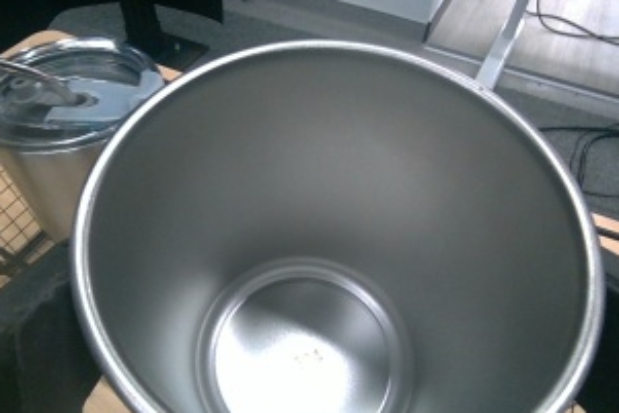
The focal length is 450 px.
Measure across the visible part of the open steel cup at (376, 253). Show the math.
True size ≈ 8.0 cm
Edges: (70, 253), (599, 253)
Apparent size = 599 - 70 = 529 px
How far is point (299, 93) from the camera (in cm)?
9.3
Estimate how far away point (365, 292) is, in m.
0.12
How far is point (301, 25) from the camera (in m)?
1.70
